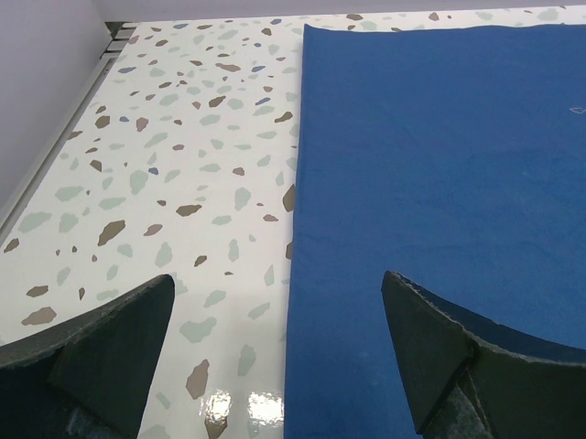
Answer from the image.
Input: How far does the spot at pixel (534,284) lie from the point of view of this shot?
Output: 22cm
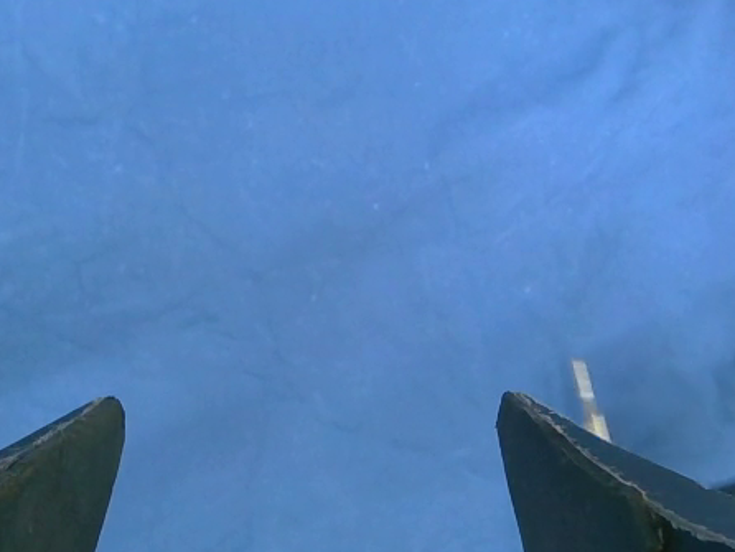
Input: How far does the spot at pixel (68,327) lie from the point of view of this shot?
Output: 26cm
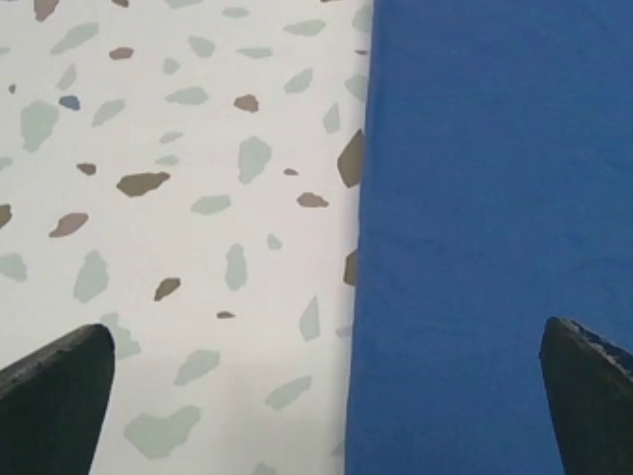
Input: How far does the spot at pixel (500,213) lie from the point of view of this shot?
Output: 24cm
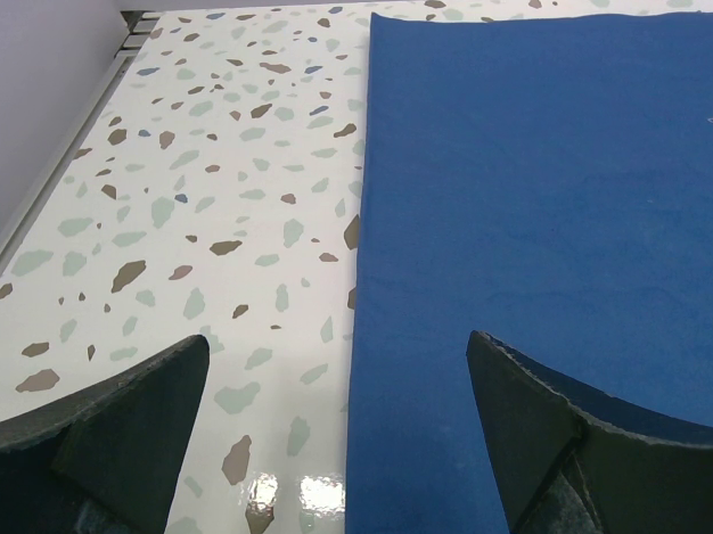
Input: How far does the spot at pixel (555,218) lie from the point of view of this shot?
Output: 26cm
